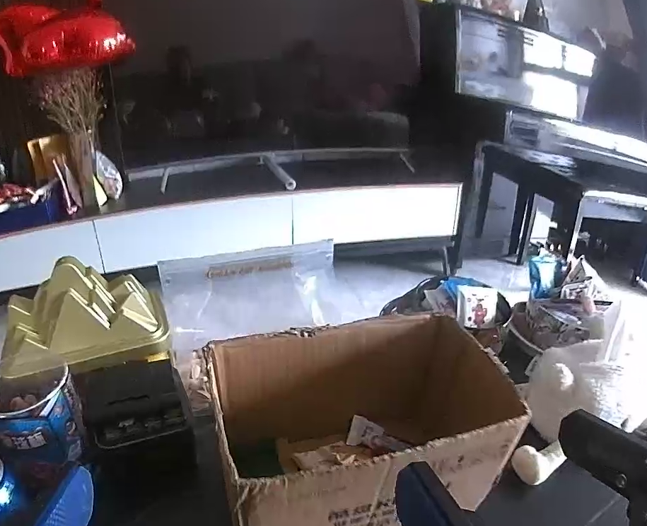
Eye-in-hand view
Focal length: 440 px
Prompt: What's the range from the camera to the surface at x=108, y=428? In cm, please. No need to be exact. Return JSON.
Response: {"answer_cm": 36}

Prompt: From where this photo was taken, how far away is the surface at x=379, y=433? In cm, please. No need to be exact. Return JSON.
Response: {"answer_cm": 42}

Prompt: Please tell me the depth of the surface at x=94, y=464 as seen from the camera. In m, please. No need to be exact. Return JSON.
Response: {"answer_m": 0.36}

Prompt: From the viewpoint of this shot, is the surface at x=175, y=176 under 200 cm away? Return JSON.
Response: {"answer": true}

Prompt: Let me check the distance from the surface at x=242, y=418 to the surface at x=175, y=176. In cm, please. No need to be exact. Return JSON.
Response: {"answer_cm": 134}

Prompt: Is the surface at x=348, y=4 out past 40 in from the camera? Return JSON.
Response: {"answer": true}

